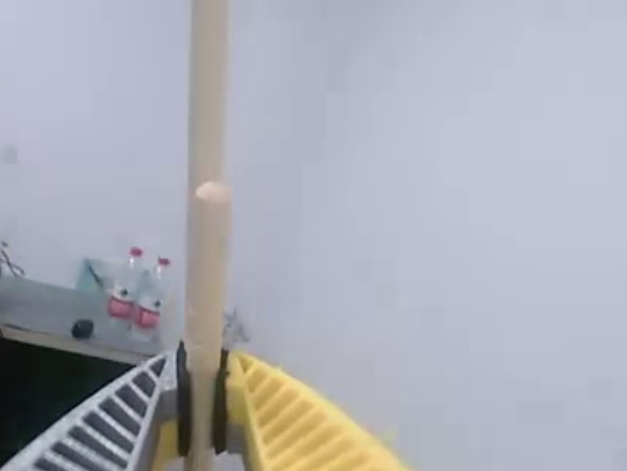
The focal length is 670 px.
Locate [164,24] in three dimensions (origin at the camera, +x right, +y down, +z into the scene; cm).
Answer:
(-37.1, -52.4, 167.2)

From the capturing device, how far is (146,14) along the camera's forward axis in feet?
5.436

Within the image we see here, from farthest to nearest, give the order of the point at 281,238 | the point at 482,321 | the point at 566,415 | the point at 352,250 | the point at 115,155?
the point at 115,155
the point at 281,238
the point at 352,250
the point at 482,321
the point at 566,415

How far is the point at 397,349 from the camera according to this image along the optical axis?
1.061 m

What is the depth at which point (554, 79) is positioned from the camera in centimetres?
88.4

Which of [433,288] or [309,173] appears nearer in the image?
[433,288]

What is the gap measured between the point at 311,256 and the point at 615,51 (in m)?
0.655

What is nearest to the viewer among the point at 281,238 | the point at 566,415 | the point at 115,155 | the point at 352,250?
the point at 566,415

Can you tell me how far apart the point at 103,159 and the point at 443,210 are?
3.215 ft

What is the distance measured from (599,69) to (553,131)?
8.7cm

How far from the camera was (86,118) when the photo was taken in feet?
5.390

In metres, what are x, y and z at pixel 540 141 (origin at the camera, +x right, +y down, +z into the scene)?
(0.287, -0.119, 0.890)

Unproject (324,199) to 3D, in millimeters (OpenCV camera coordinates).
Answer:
(21, -68, 1298)

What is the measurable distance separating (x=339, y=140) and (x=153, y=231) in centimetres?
65.7

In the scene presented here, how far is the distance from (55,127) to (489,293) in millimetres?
1168

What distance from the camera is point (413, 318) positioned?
104.0 centimetres

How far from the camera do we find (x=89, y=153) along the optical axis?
5.428ft

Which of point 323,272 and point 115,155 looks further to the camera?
point 115,155

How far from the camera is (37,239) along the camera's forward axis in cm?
164.4

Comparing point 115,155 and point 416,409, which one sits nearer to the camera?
point 416,409

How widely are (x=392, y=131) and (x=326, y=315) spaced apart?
1.149ft

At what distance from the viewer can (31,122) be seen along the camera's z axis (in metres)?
1.608

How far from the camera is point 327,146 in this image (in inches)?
51.79
